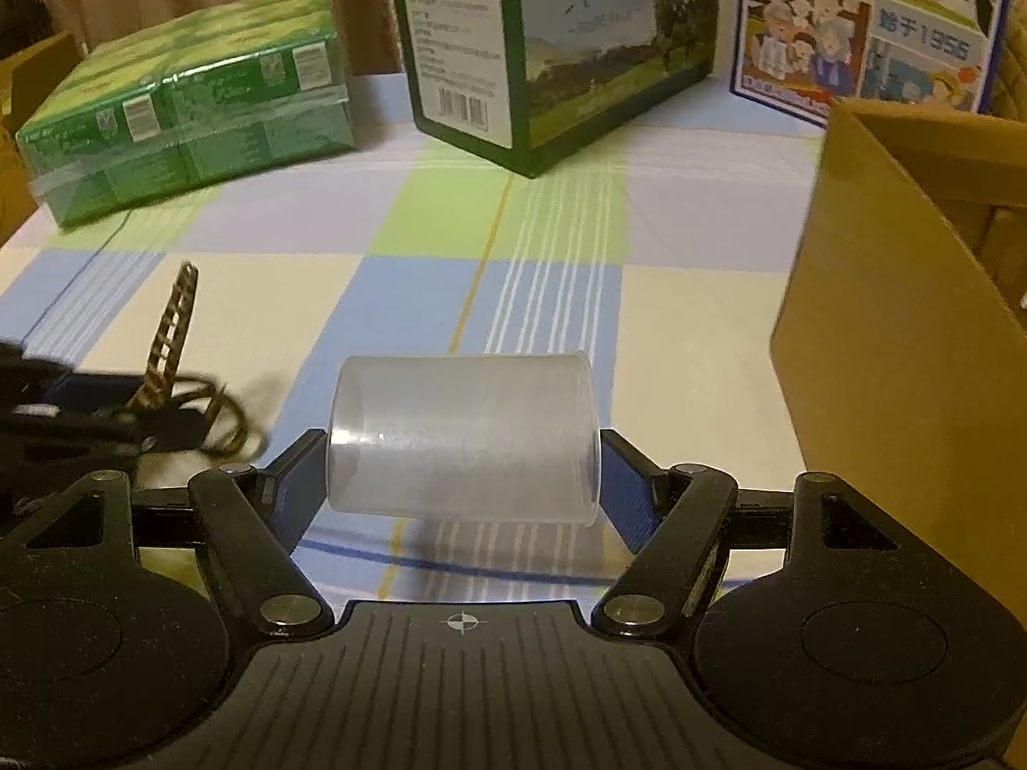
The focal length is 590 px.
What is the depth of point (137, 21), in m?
1.320
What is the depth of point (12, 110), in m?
0.772
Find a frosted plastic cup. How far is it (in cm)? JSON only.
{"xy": [478, 438], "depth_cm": 13.3}
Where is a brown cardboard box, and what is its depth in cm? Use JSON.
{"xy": [931, 339], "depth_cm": 11.8}
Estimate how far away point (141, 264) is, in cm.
35.9
